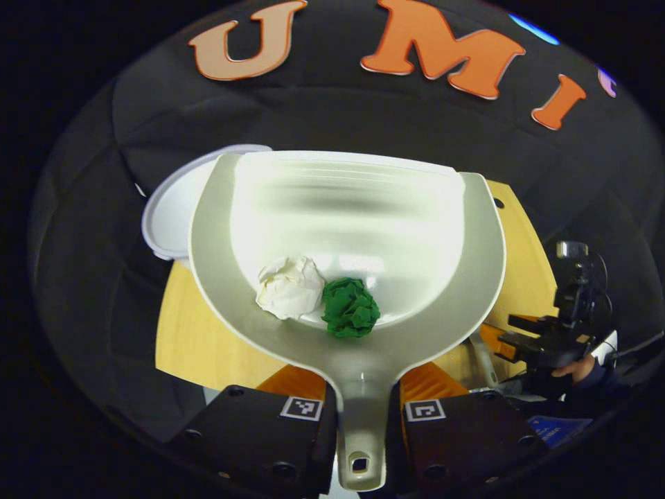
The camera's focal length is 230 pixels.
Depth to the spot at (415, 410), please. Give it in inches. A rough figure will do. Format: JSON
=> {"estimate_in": 2}
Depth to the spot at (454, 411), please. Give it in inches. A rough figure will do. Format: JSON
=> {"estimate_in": 2}
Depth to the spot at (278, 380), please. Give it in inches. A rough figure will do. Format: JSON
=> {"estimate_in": 3}
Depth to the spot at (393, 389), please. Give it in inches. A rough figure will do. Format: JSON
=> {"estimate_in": 3}
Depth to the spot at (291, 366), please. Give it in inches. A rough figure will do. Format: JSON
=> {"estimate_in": 4}
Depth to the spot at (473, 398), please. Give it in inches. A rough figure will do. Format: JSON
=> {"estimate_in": 2}
